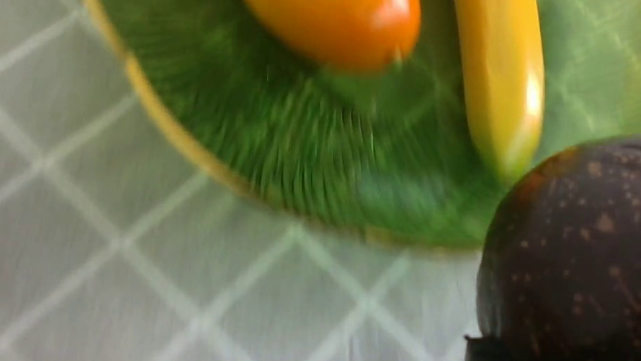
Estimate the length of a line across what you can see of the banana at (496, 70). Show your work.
Real size ≈ 3.6 cm
Opposite edges: (463, 76), (543, 64)
Size in pixels = sqrt((543 - 463)^2 + (76 - 64)^2) = 81 px
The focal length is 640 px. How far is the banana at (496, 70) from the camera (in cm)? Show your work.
Depth = focal length * real size / size in pixels = 640 * 3.6 / 81 = 28.4 cm
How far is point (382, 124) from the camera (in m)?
0.272
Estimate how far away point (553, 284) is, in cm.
10.1
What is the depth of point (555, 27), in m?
0.320
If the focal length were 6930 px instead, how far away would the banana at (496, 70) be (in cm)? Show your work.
Depth = focal length * real size / size in pixels = 6930 * 3.6 / 81 = 308.0 cm
